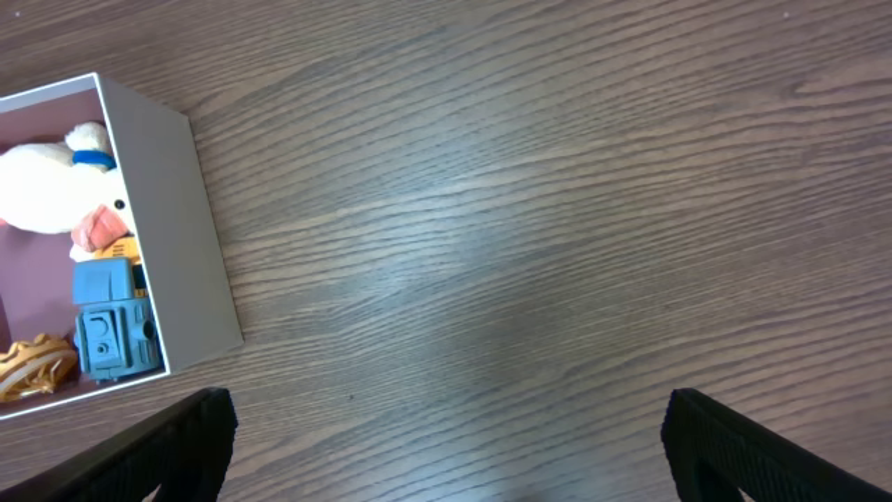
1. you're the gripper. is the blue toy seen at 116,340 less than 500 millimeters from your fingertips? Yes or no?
yes
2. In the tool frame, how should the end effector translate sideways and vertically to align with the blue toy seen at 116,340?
left: 213 millimeters, down: 105 millimeters
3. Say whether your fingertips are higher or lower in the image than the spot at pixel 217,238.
lower
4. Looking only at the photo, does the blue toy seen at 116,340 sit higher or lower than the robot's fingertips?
higher
